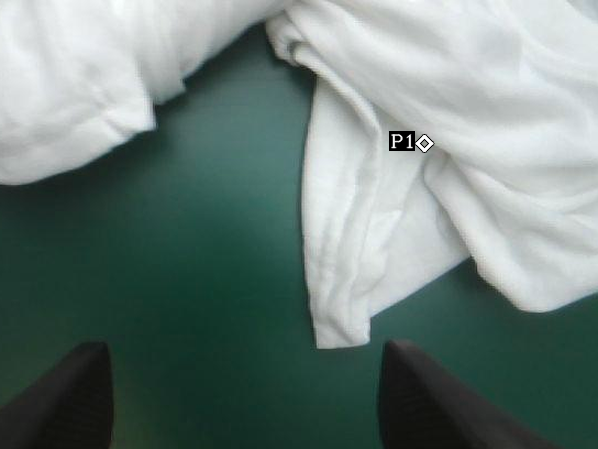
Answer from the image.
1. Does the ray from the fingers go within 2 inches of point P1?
no
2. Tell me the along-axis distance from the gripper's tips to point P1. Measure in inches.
5 inches
